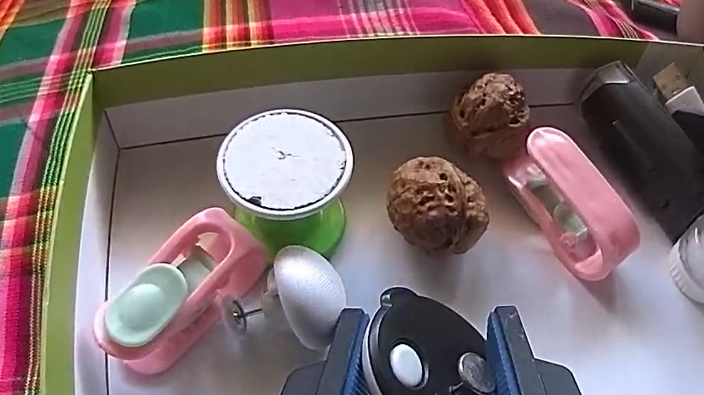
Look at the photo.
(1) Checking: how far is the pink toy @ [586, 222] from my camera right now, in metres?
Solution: 0.141 metres.
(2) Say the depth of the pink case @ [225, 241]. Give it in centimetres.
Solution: 11.8 centimetres.
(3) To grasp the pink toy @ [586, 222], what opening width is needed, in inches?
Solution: 1.0 inches.
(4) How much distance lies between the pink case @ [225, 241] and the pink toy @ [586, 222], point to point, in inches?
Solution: 3.8 inches.
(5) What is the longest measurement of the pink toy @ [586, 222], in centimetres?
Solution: 4.3 centimetres.
